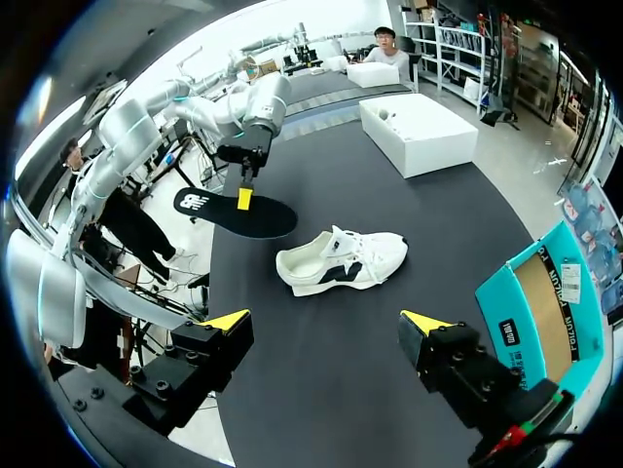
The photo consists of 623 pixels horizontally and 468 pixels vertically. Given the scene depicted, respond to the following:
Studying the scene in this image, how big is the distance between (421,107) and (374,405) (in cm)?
92.5

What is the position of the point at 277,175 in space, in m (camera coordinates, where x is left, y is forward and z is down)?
(0.185, 0.749, -0.247)

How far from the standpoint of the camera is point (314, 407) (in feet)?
1.065

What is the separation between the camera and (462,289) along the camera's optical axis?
15.19 inches

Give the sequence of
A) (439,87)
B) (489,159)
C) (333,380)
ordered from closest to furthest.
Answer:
(333,380) < (489,159) < (439,87)

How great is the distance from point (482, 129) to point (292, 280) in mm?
3074

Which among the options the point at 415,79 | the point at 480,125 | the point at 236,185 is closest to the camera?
the point at 236,185

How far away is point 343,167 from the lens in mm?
688

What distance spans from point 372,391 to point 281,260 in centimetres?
33.2

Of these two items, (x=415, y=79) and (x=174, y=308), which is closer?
(x=174, y=308)

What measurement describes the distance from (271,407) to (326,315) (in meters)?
0.263

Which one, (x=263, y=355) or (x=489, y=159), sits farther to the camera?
(x=489, y=159)

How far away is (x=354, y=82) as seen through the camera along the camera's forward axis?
1.286 m

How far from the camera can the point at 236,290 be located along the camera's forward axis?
0.519 meters

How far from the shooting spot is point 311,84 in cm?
148.5

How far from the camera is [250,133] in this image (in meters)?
0.368

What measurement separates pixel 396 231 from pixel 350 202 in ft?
0.538

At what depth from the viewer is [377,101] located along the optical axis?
689mm

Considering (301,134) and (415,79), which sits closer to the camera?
(301,134)

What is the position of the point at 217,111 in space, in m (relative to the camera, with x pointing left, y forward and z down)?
(0.263, 0.374, -0.311)

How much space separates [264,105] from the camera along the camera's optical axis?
14.80 inches

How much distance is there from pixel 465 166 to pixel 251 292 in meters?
0.808

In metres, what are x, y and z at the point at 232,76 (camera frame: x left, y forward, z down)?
(0.742, 1.105, -1.292)
